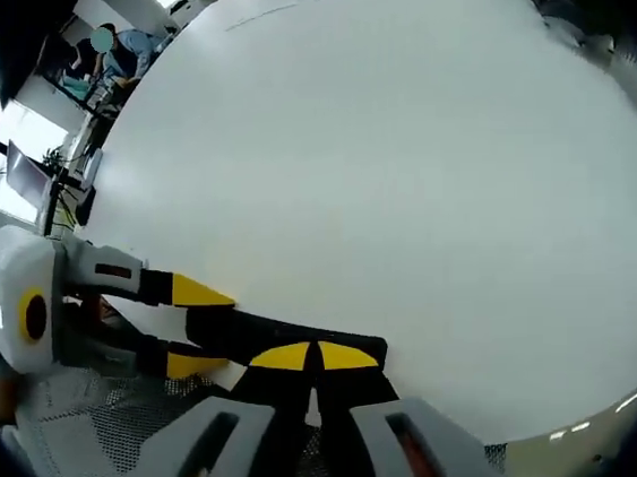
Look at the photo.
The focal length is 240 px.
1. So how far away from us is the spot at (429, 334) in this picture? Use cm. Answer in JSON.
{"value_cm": 12.1}
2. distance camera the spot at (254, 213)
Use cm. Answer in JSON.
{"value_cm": 18.1}
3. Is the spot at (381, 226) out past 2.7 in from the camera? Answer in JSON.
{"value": true}
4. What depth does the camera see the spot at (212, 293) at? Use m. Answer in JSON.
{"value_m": 0.153}
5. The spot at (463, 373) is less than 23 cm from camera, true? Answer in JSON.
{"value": true}
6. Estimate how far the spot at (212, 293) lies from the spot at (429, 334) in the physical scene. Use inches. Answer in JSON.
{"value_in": 5.6}
